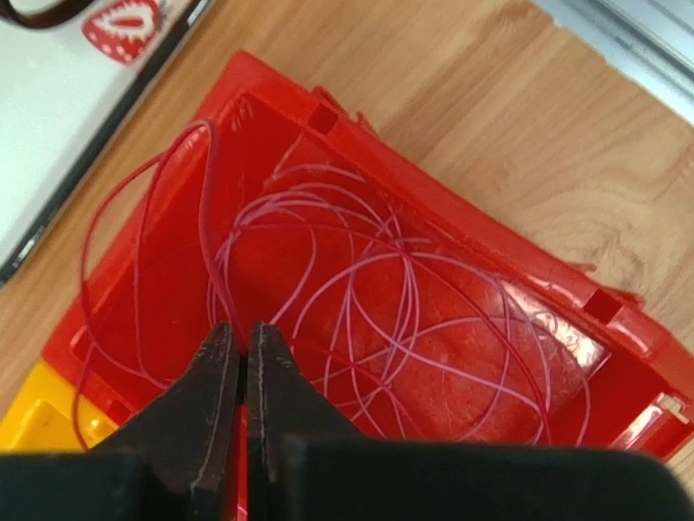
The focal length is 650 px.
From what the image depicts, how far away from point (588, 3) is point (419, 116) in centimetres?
7.9

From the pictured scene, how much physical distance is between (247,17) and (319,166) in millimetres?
73

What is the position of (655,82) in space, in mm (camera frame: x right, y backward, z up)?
(110, -254, 64)

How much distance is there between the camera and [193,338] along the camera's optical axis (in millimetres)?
271

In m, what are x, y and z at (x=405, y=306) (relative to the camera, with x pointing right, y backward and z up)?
(0.021, -0.259, -0.018)

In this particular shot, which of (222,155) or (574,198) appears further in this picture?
(574,198)

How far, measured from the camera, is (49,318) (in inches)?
11.31

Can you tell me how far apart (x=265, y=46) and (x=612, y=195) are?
145 millimetres

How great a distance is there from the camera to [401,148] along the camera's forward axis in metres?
0.261

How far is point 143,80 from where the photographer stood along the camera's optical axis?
0.264 metres

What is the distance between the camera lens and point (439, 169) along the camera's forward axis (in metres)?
0.259

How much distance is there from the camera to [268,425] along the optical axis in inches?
3.38

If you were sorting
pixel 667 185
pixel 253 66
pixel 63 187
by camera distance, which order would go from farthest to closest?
pixel 63 187, pixel 667 185, pixel 253 66

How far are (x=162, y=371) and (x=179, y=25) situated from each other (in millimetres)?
142

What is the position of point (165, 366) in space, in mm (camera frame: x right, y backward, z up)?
(-70, -241, -41)

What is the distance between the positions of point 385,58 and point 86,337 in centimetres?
15.6

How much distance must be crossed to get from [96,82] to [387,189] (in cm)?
16.4

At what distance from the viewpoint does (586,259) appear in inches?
9.93

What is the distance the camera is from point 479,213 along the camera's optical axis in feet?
0.595

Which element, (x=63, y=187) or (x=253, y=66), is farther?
(x=63, y=187)

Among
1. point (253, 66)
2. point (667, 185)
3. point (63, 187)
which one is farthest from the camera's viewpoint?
point (63, 187)

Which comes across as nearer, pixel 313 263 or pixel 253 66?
pixel 253 66

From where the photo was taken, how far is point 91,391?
200 millimetres
